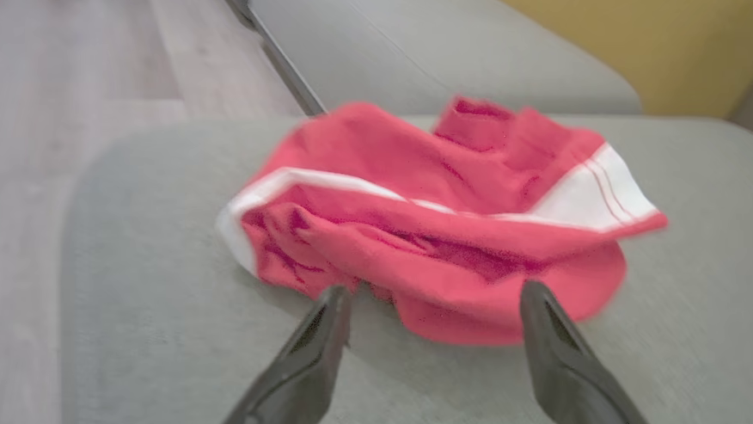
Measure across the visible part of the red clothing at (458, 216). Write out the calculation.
Actual size ≈ 20.3 cm
Edges: (273, 152), (624, 273)
Size in pixels = √((624 − 273)² + (273 − 152)²) = 371 px
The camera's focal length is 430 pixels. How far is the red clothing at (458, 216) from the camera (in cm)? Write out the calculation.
Depth = focal length × actual size / size in pixels = 430 × 20.3 / 371 = 23.5 cm
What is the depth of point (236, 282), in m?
0.245
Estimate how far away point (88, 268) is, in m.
0.261
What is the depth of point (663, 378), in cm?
27.9
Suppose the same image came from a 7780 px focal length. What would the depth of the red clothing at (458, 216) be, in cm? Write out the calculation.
Depth = focal length × actual size / size in pixels = 7780 × 20.3 / 371 = 425.7 cm
